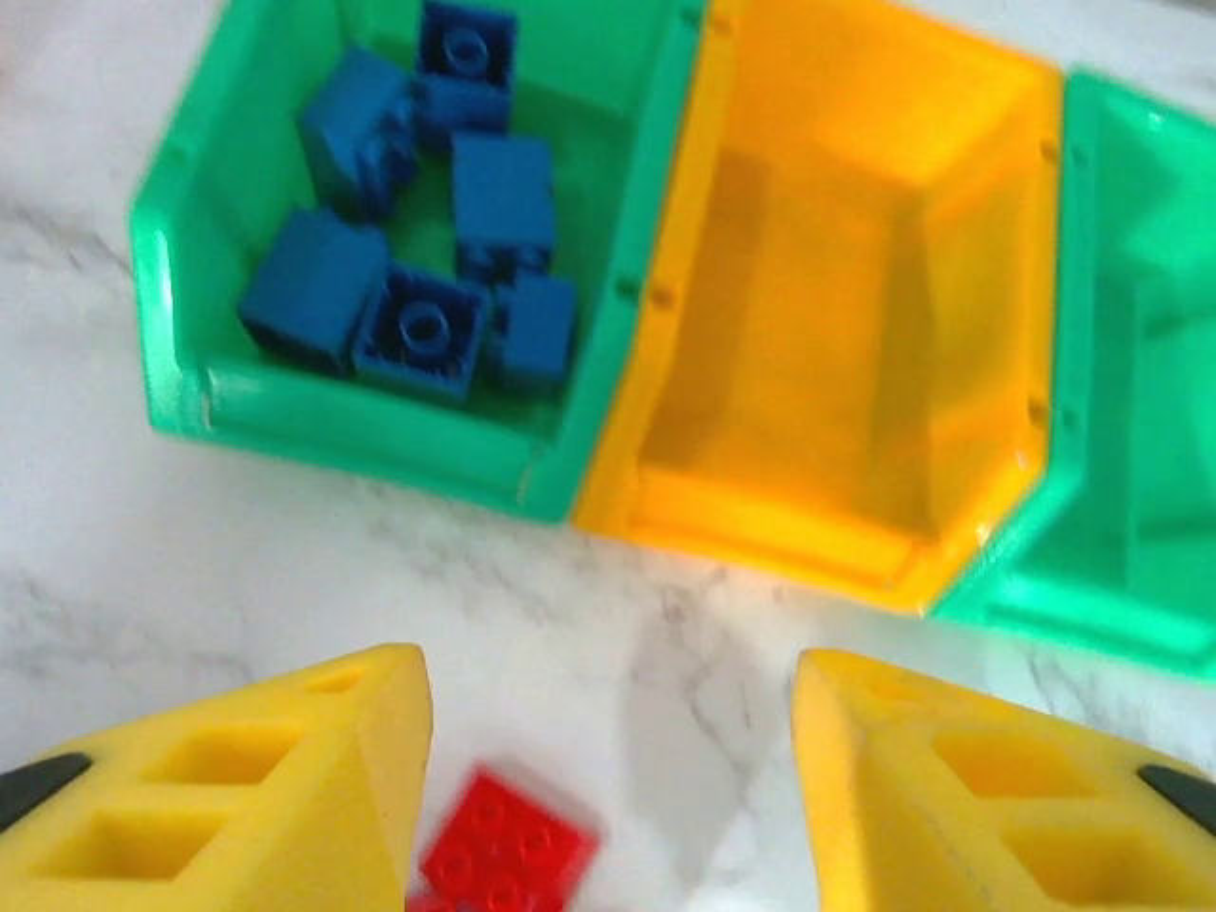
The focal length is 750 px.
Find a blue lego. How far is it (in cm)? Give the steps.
Position in the image: (310, 289)
Endpoints: (259, 267), (364, 306)
Apparent size = sqrt((364 - 259)**2 + (306 - 267)**2) = 112 px
Physical size ~ 3.2 cm
Distance = focal length * physical size / apparent size = 750 * 3.2 / 112 = 21.4 cm
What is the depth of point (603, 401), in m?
0.195
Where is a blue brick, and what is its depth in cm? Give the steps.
Position in the image: (424, 331)
Endpoints: (364, 319), (480, 348)
Apparent size = sqrt((480 - 364)**2 + (348 - 319)**2) = 120 px
Physical size ~ 3.3 cm
Distance = focal length * physical size / apparent size = 750 * 3.3 / 120 = 20.6 cm
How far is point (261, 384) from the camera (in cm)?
19.9
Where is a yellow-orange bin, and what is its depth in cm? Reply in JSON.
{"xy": [829, 418], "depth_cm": 27.9}
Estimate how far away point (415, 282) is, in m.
0.215
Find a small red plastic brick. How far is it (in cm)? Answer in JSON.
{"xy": [504, 855], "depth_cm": 20.9}
